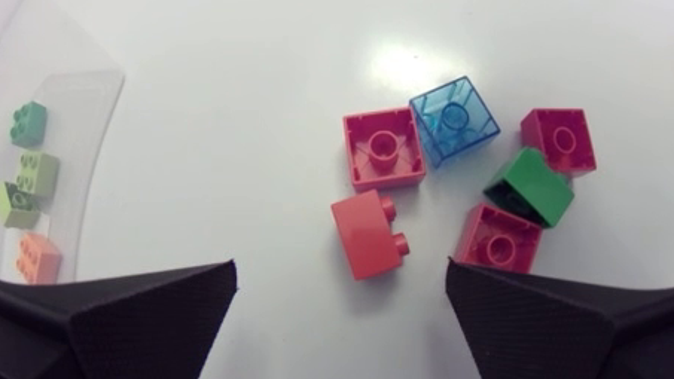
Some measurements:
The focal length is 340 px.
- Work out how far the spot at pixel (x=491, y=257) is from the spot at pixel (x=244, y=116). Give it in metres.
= 0.144
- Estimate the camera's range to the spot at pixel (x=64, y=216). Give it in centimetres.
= 18.4
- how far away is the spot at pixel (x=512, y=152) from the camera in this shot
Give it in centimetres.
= 15.6
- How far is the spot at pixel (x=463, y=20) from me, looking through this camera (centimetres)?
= 17.3
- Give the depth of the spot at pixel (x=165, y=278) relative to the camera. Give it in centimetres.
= 6.9
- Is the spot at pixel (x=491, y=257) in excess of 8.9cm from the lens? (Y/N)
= Y
